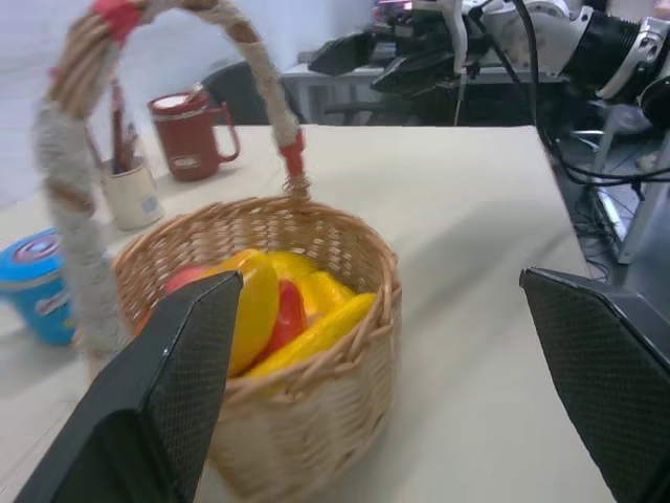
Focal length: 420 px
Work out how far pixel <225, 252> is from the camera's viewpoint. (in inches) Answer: 12.9 inches.
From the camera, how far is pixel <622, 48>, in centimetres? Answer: 32.9 centimetres.
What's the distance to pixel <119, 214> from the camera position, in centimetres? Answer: 50.2 centimetres.
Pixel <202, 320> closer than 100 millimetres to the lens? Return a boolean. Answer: True
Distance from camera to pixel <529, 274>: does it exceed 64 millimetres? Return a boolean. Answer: True
